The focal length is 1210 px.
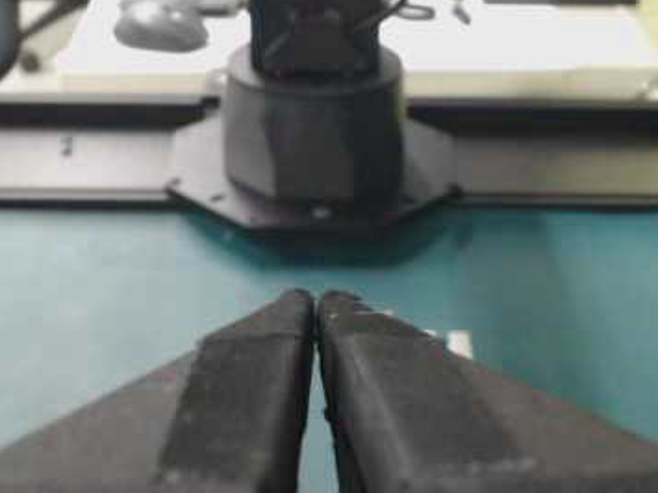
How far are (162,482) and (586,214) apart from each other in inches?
29.68

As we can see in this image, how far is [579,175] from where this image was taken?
0.87m

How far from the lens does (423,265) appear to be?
74.5cm

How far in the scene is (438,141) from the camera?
0.87 m

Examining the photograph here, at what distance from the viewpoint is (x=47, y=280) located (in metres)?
0.72

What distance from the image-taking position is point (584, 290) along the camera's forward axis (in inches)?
28.67

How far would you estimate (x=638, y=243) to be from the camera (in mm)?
784

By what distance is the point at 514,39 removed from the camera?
3.877ft

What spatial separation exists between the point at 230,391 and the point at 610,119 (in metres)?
0.87

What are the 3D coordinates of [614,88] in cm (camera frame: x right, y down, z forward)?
(26.7, -14.8, 113.6)

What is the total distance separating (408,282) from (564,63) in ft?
1.56

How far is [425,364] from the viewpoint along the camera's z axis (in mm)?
120

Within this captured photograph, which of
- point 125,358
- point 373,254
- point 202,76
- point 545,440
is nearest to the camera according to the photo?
point 545,440

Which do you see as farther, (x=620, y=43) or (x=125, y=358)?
(x=620, y=43)

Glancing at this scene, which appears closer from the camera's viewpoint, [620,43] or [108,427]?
[108,427]

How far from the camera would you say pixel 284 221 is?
0.76 m

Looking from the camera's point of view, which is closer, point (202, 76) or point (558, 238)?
point (558, 238)

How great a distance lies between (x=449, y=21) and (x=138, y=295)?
62.5 centimetres

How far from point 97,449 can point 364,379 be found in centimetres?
3.0

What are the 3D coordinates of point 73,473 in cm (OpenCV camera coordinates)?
(-2.0, 1.8, 9.4)

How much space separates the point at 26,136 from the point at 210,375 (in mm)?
826

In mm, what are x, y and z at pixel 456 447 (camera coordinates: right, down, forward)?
(11, 17, 99)

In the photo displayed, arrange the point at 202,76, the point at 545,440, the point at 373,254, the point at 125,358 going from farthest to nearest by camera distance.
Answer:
the point at 202,76, the point at 373,254, the point at 125,358, the point at 545,440
